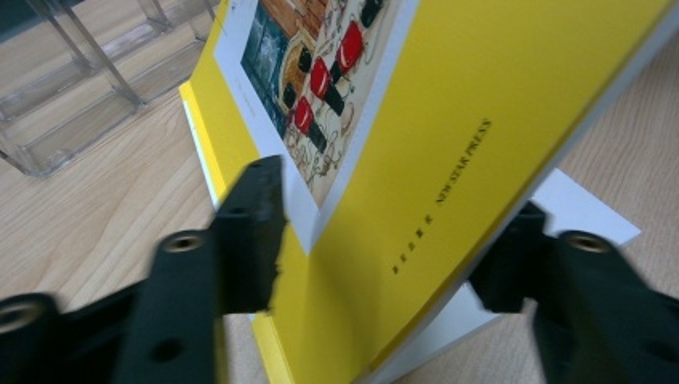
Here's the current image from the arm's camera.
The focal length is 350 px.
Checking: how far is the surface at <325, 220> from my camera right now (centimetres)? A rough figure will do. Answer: The surface at <325, 220> sits about 11 centimetres away.
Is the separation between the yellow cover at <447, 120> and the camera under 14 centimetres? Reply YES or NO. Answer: YES
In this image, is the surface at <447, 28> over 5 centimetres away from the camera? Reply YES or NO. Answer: YES
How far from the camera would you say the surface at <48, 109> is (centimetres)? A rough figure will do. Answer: The camera is 28 centimetres from the surface at <48, 109>.
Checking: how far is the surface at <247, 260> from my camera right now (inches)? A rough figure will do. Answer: Roughly 3 inches.
